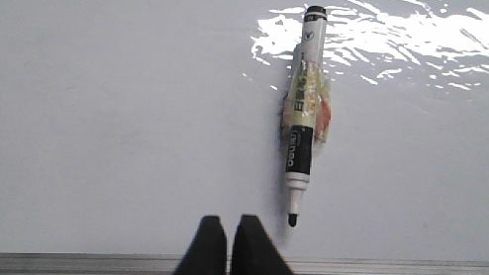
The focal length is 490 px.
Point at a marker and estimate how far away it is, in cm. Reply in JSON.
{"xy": [303, 106], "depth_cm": 28.3}
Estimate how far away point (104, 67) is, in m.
0.304
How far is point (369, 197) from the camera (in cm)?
29.4
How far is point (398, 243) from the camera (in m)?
0.288
